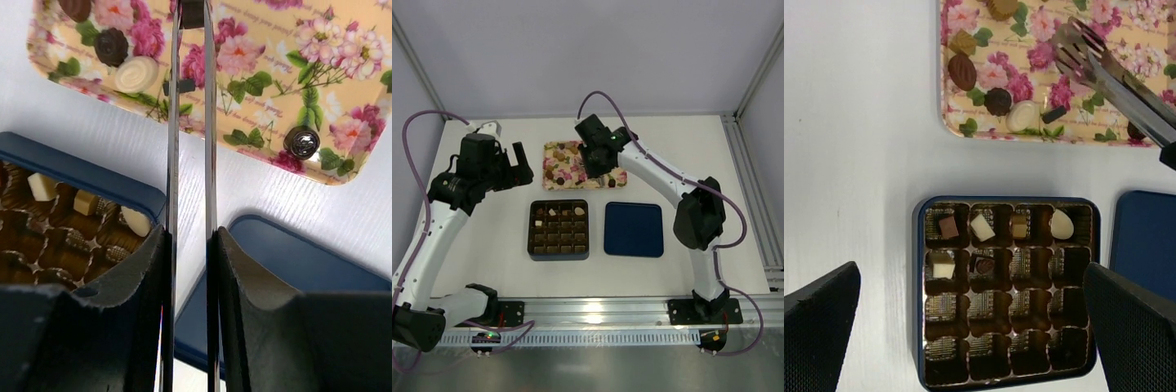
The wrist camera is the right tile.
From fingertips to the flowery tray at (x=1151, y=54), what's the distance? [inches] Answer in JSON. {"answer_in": 16.9}
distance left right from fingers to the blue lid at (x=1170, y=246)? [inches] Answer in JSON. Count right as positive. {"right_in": 9.7}
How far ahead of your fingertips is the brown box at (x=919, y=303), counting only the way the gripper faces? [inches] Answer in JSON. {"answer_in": 3.2}
